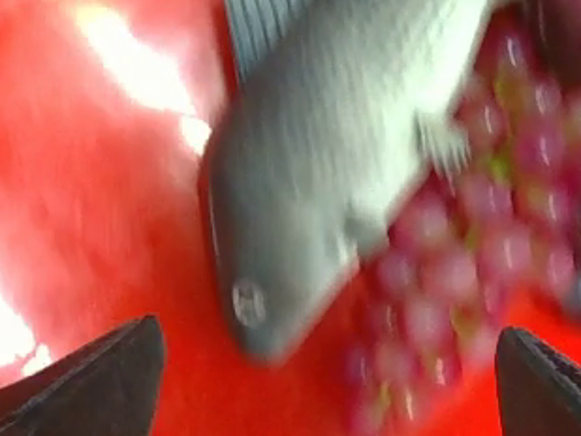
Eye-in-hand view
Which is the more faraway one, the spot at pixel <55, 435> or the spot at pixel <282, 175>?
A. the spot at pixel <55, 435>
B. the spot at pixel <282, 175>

B.

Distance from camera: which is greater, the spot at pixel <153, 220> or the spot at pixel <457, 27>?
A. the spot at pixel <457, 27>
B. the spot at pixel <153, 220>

B.

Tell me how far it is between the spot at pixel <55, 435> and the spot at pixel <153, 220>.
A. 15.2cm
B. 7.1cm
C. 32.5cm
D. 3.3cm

A.

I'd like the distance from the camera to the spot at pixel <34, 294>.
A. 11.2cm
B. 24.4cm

B.

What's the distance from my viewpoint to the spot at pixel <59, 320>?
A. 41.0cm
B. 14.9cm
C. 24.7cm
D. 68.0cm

C.

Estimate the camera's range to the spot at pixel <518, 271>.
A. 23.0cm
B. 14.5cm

A.

